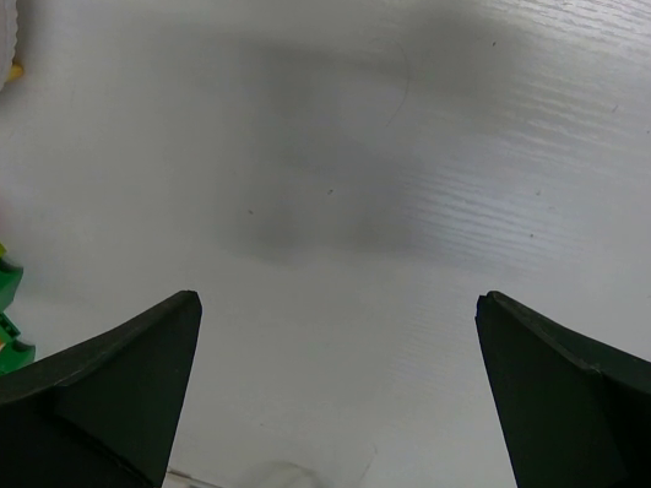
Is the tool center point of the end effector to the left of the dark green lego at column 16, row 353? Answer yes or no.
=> No
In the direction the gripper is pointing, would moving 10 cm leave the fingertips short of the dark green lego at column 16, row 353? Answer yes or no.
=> No
